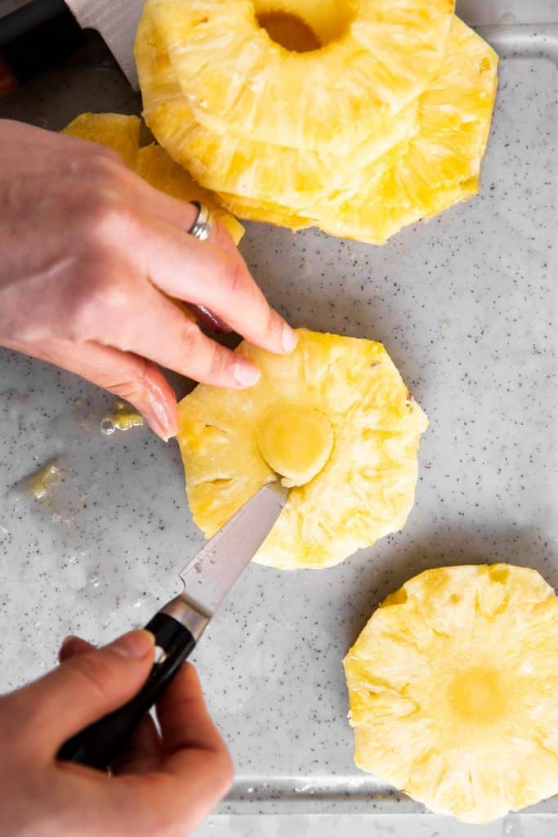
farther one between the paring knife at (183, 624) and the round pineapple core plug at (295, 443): the round pineapple core plug
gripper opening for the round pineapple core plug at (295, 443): 0.032 m
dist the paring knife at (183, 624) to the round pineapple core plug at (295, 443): 0.109 m
